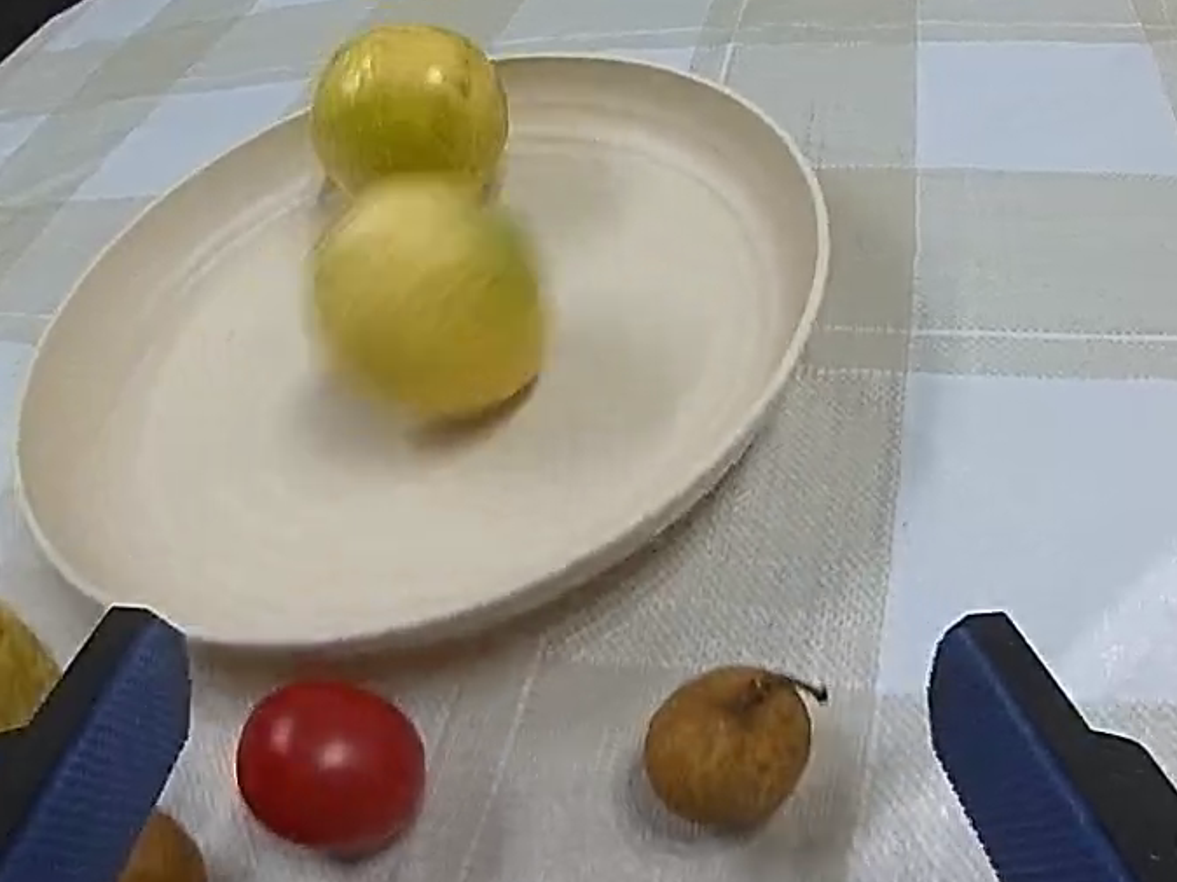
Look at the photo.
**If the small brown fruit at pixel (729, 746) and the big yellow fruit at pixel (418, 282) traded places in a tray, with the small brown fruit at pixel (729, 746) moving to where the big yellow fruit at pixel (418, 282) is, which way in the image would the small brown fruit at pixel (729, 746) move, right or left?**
Left

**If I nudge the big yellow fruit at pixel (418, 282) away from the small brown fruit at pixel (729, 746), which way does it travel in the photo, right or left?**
Left

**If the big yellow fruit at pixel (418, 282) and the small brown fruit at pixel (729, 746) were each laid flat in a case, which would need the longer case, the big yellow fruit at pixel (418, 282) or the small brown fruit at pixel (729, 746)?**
The big yellow fruit

